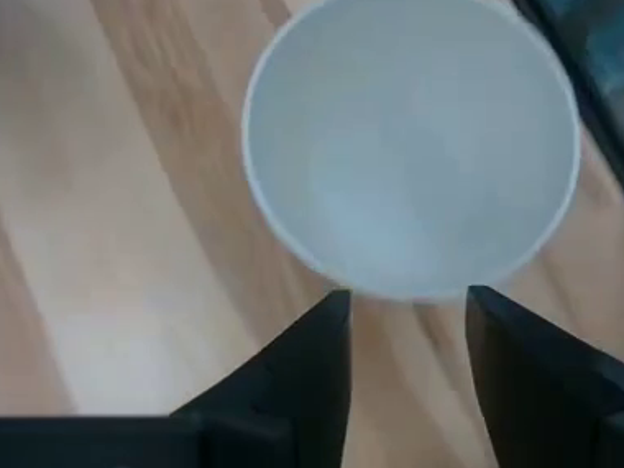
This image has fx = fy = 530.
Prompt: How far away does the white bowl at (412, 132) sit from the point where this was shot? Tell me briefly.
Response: Approximately 30.4 cm.

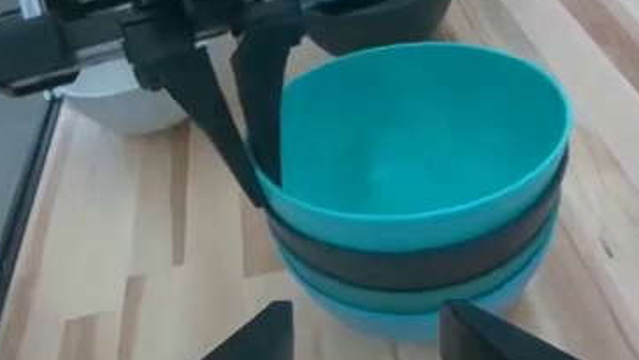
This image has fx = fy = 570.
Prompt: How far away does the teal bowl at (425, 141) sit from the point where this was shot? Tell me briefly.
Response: Approximately 34.1 cm.

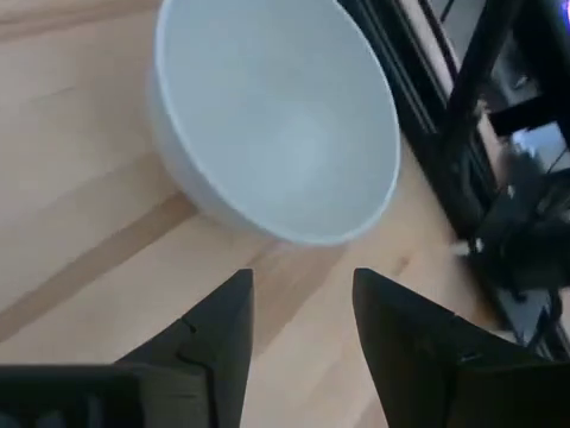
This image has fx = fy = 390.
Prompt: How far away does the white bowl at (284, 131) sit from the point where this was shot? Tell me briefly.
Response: Approximately 27.7 cm.

